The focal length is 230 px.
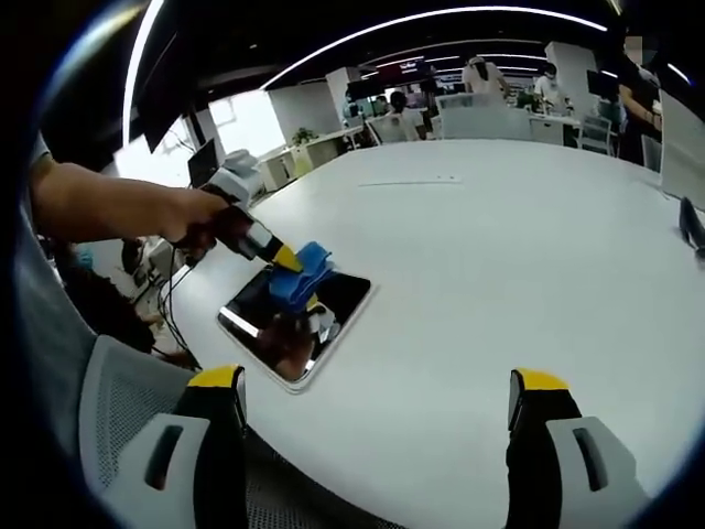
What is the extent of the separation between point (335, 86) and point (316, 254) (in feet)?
19.981

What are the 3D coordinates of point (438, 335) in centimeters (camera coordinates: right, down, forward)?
(7.5, 6.4, 20.8)

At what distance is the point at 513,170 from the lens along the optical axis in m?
0.482

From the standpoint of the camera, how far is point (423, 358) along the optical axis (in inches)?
7.65

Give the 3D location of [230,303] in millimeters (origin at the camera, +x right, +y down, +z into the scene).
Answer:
(-220, 58, 346)

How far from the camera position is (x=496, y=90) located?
144.3cm

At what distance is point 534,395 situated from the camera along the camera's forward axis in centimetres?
6.6

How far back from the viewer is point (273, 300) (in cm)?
30.9

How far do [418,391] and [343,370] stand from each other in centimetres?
7.3

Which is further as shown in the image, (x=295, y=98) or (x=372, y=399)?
(x=295, y=98)

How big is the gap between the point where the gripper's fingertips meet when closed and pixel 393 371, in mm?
76

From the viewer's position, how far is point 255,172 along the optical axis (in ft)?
0.937

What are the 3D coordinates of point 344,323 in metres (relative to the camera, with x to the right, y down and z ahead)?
(-0.018, 0.059, 0.249)

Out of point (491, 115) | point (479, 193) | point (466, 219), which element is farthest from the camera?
point (491, 115)

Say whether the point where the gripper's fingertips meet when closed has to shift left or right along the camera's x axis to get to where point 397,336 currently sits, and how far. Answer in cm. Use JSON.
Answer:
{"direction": "right", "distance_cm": 2.4}

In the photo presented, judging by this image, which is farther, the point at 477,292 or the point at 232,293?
the point at 232,293

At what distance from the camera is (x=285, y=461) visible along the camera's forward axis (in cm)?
13.9

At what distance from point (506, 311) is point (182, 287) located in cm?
67.9

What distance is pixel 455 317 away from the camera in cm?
21.8

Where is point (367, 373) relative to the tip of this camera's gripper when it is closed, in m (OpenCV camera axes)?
(-0.006, 0.040, 0.071)

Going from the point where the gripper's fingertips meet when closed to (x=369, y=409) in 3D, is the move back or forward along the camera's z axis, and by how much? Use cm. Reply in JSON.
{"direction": "forward", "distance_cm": 4.2}

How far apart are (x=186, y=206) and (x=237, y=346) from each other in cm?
19.6

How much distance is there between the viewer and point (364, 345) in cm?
22.3

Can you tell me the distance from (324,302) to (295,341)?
2.42 inches

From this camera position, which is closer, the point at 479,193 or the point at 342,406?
the point at 342,406

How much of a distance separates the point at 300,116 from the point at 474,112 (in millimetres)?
5074

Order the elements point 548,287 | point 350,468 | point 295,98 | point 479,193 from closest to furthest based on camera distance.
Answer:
point 350,468 → point 548,287 → point 479,193 → point 295,98
